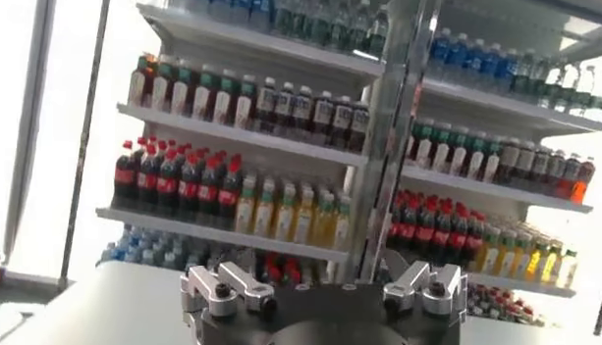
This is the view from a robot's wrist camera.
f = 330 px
What depth does the camera see the surface at [20, 76] at?
(A) 90cm (B) 162cm
Answer:
(B) 162cm
What distance separates the surface at [460, 162] from the camera?
(A) 127cm (B) 74cm
Answer:
(A) 127cm
Between the surface at [181, 166] and the surface at [303, 177], which is at greater depth?
(A) the surface at [303, 177] (B) the surface at [181, 166]
Answer:
(A) the surface at [303, 177]
What's the depth to the surface at [285, 181]?
(A) 250cm (B) 129cm (C) 485cm (D) 66cm
Answer:
(B) 129cm
what is distance between the surface at [315, 181] and the surface at [20, 76]
(A) 159cm (B) 254cm (C) 99cm (D) 62cm
Answer:
(A) 159cm
Where along the depth axis is the surface at [144, 235], counting from the camera?
(A) 230cm (B) 134cm
Answer:
(B) 134cm
Any idea how far the surface at [303, 177] is from the surface at [181, 166]?
(A) 111cm (B) 478cm (C) 230cm (D) 53cm
Answer:
(D) 53cm
Camera distance of the surface at [315, 181]?
(A) 142cm (B) 299cm (C) 629cm (D) 1323cm
Answer:
(A) 142cm
